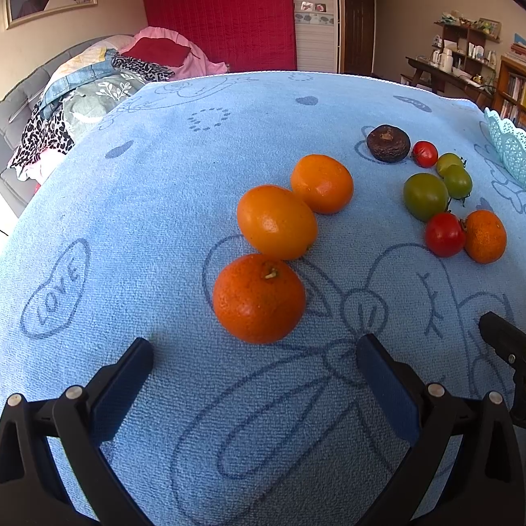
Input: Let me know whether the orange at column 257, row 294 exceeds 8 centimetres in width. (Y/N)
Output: N
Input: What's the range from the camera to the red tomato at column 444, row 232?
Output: about 11.9 centimetres
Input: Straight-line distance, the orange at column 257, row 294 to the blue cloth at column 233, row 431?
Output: about 6.0 centimetres
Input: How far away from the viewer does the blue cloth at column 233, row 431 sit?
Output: about 8.8 centimetres
